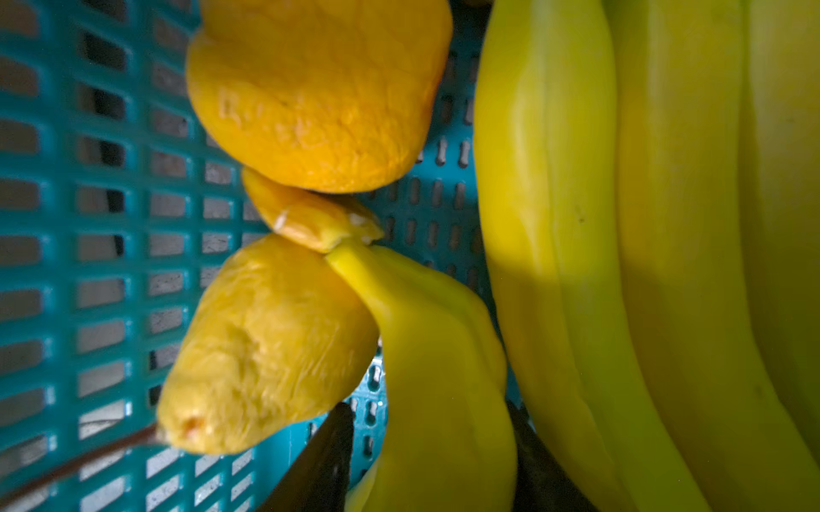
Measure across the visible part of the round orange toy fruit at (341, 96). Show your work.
Actual size ≈ 6.0 cm
Opposite edges: (189, 96), (434, 96)
Apparent size = 434 - 189 = 245 px
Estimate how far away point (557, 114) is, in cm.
6.6
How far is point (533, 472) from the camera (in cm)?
6.2
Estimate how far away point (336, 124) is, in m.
0.067
